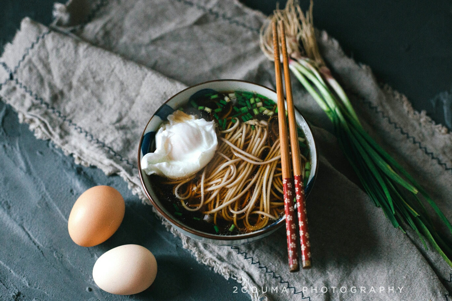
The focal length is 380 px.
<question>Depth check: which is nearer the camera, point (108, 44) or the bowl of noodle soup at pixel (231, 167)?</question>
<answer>The bowl of noodle soup at pixel (231, 167)</answer>
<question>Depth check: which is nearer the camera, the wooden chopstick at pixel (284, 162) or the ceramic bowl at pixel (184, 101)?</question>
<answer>The wooden chopstick</answer>
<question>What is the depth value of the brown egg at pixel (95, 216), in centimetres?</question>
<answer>33.5 cm</answer>
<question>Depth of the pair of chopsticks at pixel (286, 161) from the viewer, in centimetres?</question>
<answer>30.9 cm</answer>
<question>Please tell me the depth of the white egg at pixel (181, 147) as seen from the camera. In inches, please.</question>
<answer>13.0 in</answer>
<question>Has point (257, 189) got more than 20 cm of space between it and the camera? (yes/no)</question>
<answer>Yes</answer>
